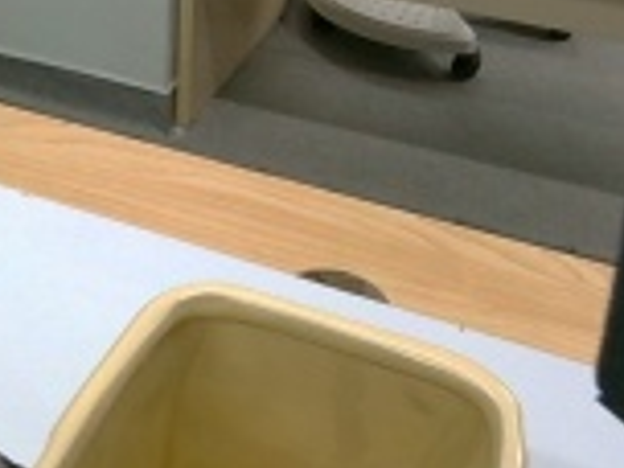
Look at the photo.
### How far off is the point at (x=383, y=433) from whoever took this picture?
Roughly 20.9 cm.

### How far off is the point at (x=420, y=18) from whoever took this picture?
Roughly 186.5 cm.

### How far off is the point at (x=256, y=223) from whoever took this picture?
Roughly 43.3 cm.

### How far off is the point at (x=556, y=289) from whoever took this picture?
Roughly 41.9 cm.

